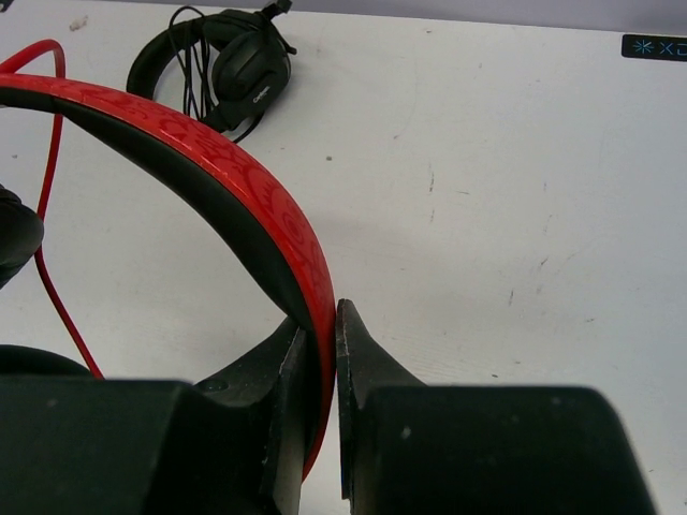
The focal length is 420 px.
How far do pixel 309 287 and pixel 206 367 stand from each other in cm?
30.8

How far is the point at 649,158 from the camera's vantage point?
1.284 feet

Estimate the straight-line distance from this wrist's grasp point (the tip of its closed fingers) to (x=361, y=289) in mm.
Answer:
238

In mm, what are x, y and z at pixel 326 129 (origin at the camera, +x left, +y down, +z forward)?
(19, -149, 464)

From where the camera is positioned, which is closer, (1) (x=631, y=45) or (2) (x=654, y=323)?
(2) (x=654, y=323)

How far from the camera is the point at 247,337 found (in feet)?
1.265

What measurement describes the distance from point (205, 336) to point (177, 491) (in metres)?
0.380

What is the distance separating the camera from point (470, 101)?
1.470 ft

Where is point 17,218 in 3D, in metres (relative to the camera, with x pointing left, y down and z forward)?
(0.109, -0.015, 0.139)

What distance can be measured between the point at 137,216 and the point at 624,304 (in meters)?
0.480

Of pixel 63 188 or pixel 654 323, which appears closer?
pixel 654 323

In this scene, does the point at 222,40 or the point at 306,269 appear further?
the point at 222,40

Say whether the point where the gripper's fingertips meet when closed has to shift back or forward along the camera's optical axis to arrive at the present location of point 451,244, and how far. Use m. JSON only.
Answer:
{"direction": "forward", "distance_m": 0.240}

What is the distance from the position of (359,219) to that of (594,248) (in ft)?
0.698

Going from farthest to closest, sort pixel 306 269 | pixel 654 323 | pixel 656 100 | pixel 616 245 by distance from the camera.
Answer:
pixel 656 100
pixel 616 245
pixel 654 323
pixel 306 269

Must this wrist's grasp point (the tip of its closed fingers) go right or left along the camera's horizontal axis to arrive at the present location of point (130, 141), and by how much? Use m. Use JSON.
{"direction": "left", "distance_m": 0.045}

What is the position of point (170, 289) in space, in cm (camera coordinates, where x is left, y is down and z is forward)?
(17.3, 2.5, 41.8)

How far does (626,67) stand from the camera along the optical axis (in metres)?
0.434

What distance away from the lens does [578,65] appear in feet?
1.457

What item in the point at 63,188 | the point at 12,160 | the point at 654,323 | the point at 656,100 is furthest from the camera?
the point at 12,160

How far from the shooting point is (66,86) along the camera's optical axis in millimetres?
100

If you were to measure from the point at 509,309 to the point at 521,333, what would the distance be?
22 millimetres

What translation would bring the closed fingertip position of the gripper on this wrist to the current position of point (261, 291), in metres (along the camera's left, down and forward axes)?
(0.072, 0.010, 0.252)

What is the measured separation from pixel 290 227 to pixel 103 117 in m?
0.052

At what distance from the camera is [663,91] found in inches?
16.39

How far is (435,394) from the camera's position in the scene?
34 mm

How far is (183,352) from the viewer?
390 millimetres
